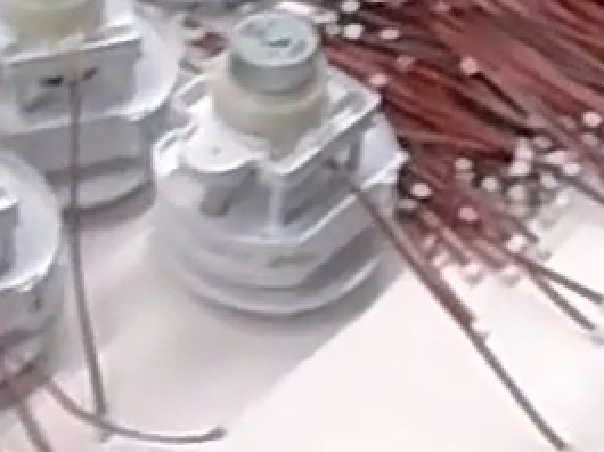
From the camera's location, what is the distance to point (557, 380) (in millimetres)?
427

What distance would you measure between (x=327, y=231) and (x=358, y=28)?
120mm

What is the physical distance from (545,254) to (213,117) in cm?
11.7

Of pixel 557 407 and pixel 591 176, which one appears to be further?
pixel 591 176

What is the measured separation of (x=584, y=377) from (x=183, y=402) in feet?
0.379

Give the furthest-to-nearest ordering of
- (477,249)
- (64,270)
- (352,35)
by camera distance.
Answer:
1. (352,35)
2. (477,249)
3. (64,270)

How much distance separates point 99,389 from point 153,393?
19 millimetres

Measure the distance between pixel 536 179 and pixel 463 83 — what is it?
47 millimetres

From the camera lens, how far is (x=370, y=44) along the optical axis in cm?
50.4

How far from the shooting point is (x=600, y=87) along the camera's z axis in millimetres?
491

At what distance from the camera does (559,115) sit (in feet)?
1.591

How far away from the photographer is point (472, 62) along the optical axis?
493 mm

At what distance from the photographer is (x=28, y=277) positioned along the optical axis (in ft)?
1.298

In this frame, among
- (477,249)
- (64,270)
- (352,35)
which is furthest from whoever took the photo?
(352,35)

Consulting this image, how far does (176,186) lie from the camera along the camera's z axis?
1.385ft

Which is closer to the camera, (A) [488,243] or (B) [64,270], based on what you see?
(B) [64,270]

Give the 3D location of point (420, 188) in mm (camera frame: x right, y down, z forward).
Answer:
(38, -12, 471)

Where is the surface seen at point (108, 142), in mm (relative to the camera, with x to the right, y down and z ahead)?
(-60, -26, 451)

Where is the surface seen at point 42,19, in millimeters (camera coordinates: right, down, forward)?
(-76, -61, 425)

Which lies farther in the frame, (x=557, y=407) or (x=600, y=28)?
(x=600, y=28)

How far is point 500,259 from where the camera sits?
1.490ft

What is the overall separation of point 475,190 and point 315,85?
0.087 metres

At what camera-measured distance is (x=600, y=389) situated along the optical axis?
0.425 meters
